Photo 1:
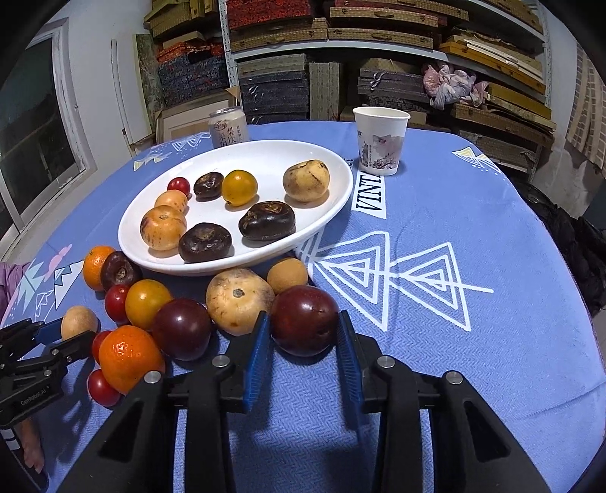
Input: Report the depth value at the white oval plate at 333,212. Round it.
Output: 17 centimeters
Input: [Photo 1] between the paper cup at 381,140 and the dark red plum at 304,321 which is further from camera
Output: The paper cup
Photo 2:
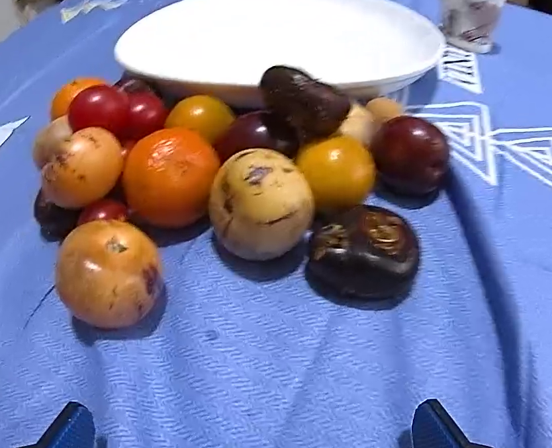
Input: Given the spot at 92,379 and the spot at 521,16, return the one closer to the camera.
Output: The spot at 92,379
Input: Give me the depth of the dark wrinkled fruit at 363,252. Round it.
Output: 15 centimeters
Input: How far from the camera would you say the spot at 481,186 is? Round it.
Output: 21 centimeters
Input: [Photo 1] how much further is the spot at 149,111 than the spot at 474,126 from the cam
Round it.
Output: 27 centimeters
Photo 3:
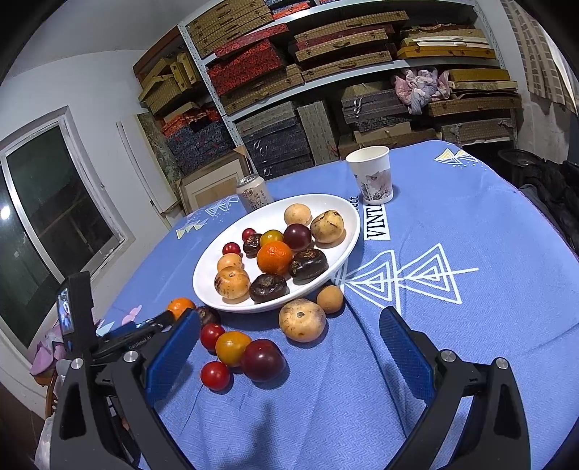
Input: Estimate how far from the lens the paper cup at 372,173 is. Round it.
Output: 31 centimeters
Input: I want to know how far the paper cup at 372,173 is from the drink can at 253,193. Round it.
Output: 23 centimeters
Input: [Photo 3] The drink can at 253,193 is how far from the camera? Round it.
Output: 43 centimeters
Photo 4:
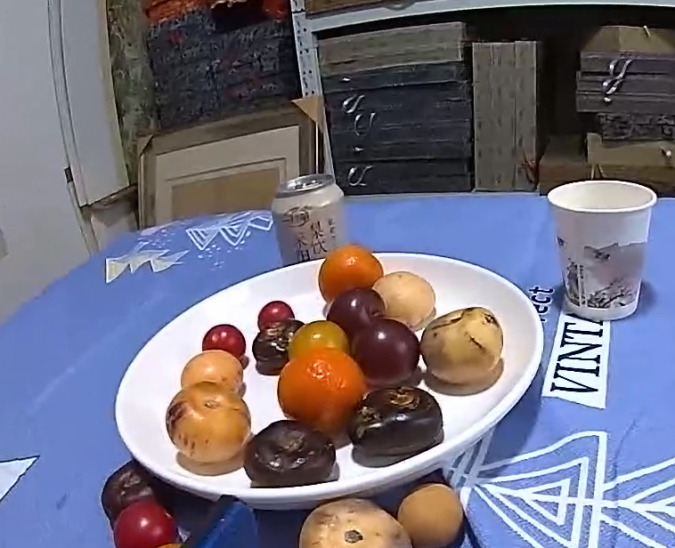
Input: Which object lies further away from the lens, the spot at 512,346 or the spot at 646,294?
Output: The spot at 646,294
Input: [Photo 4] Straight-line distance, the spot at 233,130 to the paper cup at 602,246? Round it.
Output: 134 centimeters
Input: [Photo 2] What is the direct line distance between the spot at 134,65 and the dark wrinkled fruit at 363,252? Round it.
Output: 20 centimeters
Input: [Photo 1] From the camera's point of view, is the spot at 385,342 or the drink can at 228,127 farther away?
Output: The drink can at 228,127
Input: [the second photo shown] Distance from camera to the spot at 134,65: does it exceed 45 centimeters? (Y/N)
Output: N
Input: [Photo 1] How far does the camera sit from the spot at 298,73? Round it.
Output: 95 centimeters
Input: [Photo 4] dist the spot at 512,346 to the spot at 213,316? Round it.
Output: 22 centimeters
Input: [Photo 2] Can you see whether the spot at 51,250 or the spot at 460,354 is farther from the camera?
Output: The spot at 51,250
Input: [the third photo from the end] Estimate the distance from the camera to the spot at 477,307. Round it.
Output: 15 centimeters
